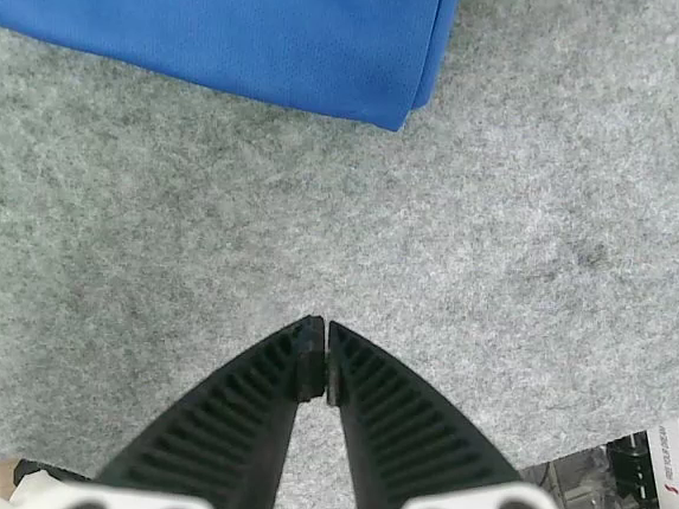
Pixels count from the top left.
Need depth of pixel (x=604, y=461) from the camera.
Close to 1257mm.
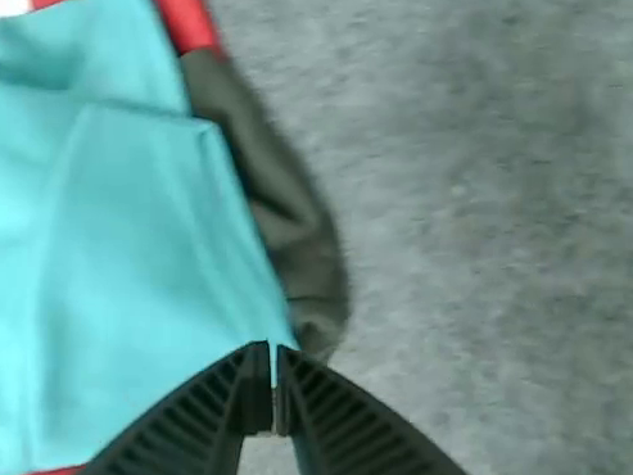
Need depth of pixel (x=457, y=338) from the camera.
Close to 259mm.
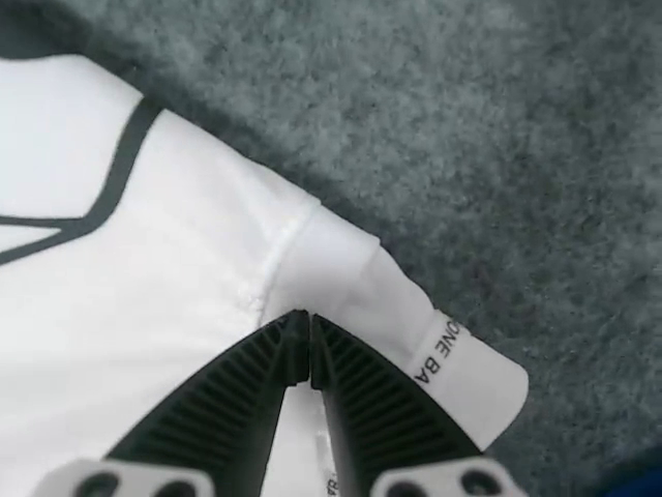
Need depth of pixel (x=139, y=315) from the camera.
Close to 115mm.
